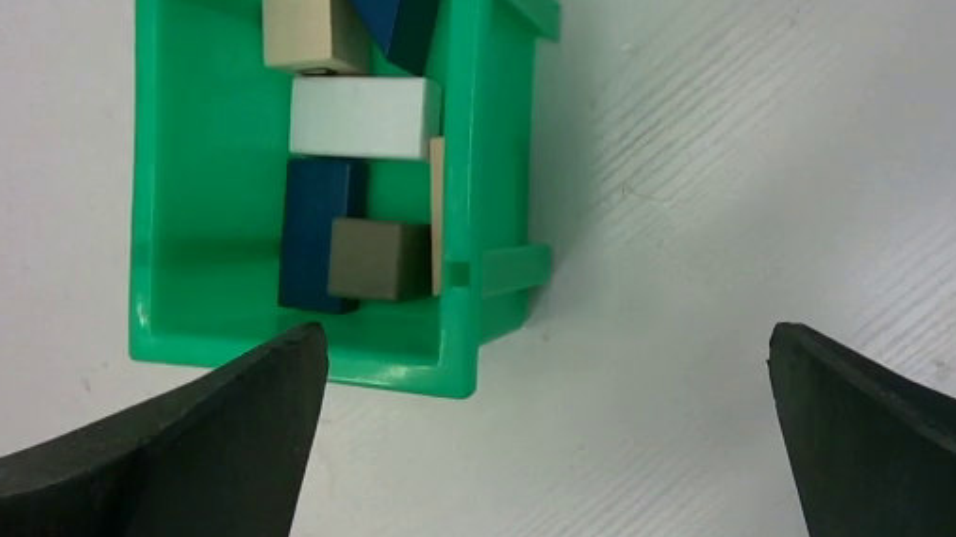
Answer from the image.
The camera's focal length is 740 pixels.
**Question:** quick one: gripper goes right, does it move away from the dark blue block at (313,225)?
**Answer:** yes

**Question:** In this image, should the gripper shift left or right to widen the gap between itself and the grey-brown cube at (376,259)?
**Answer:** right

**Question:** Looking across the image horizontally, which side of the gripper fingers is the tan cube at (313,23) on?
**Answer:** left

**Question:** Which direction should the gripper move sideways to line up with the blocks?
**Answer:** left

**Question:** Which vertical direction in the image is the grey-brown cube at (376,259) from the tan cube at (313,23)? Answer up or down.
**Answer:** down

